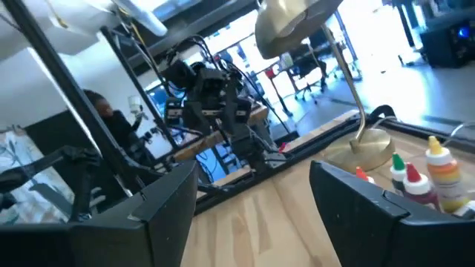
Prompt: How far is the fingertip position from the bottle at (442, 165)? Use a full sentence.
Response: Measured at the fingertips, my distance to the bottle at (442, 165) is 35.8 cm.

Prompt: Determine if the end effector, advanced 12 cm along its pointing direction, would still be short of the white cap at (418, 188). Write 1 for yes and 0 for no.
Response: 1

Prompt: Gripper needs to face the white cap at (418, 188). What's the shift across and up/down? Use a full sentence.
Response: To line the gripper up with the white cap at (418, 188), it should move 22.3 cm to the right and 12.0 cm down.

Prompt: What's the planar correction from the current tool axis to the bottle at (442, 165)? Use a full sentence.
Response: To line the gripper up with the bottle at (442, 165) in its own frame, it should move 27.7 cm to the right and 10.4 cm down.

